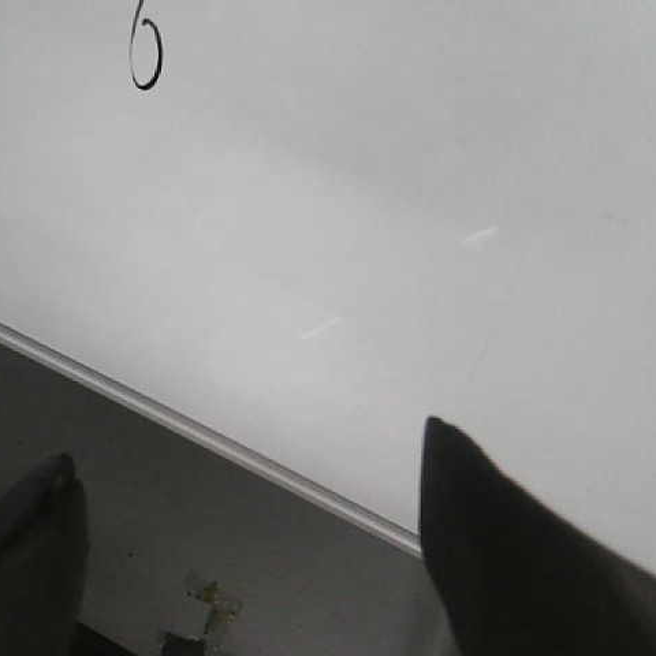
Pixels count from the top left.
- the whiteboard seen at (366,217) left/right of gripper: Right.
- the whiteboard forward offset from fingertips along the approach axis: 26 cm.
